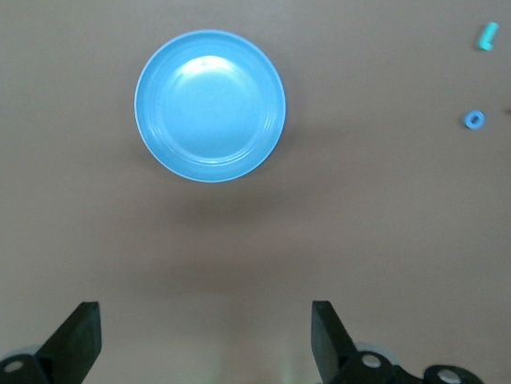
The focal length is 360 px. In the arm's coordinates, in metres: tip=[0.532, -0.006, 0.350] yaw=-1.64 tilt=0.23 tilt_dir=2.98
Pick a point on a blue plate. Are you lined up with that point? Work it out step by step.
Blue plate: at (210, 107)
Going straight down, the gripper lands at: (227, 138)
Gap right in the image ≈ -0.022 m
Gap up in the image ≈ 0.043 m
Image right, in the arm's axes = (cos(yaw), sin(yaw)) = (cos(-1.64), sin(-1.64)) = (-0.069, -0.998)
Image up, in the arm's axes = (-sin(yaw), cos(yaw)) = (0.998, -0.069)
Move = gap right · image right + gap up · image up = -0.022 · (-0.069, -0.998) + 0.043 · (0.998, -0.069) = (0.044, 0.019) m
Goal = tip + move = (0.532, -0.006) + (0.044, 0.019) = (0.576, 0.013) m
Length of the move = √(0.044² + 0.019²) = 0.048 m
Lined up (within 0.02 m)? 0.048 ≥ 0.02, so no
